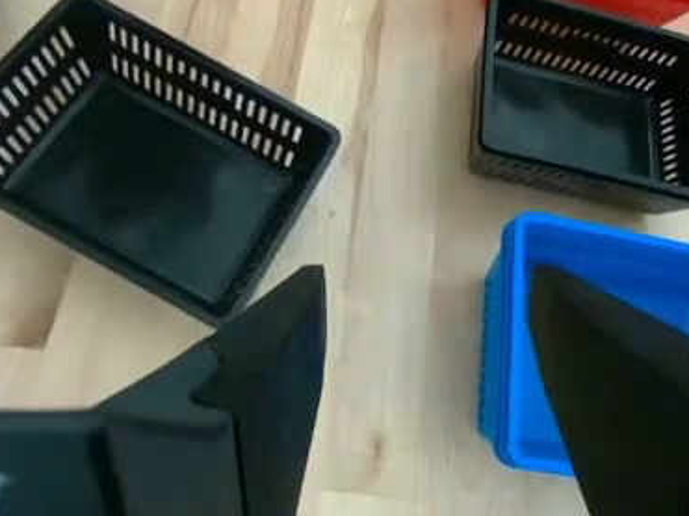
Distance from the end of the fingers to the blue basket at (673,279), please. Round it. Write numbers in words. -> Eleven inches.
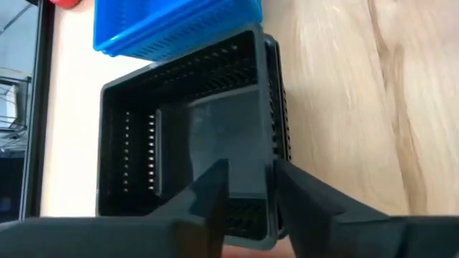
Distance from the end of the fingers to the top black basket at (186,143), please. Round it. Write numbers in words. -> Five inches.
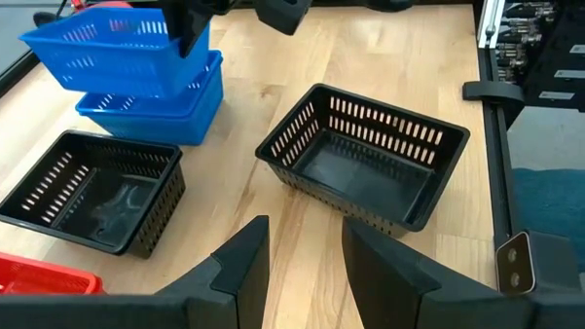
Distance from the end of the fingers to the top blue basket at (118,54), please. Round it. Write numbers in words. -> Ten inches.
